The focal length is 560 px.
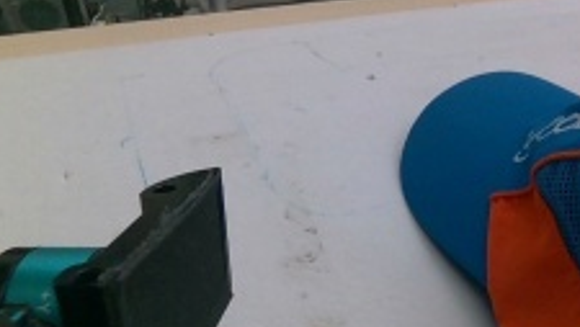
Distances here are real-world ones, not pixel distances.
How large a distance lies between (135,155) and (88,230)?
0.177ft

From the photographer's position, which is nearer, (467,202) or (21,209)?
(467,202)

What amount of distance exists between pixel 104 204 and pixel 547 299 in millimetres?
192

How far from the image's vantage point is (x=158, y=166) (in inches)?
11.35

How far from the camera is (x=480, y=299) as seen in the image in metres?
0.211

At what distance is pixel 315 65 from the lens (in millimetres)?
369

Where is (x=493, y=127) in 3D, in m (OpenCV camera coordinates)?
(0.097, -0.017, 0.256)

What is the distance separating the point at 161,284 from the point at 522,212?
15.6 cm

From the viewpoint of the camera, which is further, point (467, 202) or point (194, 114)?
point (194, 114)

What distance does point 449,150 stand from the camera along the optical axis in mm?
259

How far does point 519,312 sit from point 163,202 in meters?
0.137

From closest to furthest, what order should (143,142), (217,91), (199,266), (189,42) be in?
1. (199,266)
2. (143,142)
3. (217,91)
4. (189,42)

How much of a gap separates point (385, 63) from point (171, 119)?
143 millimetres

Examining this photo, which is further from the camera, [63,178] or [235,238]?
[63,178]

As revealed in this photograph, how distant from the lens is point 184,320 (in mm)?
85

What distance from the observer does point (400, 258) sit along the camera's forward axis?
0.231 m

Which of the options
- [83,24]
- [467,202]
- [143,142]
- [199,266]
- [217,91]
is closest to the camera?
[199,266]

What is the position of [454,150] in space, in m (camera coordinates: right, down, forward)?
(0.078, -0.006, 0.257)

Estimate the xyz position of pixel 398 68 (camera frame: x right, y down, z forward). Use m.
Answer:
(0.072, -0.063, 0.366)

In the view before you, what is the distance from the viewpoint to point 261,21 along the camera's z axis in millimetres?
435

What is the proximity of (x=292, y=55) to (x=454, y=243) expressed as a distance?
7.90 inches

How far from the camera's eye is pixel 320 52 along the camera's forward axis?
38.5 centimetres

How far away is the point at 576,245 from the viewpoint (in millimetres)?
166
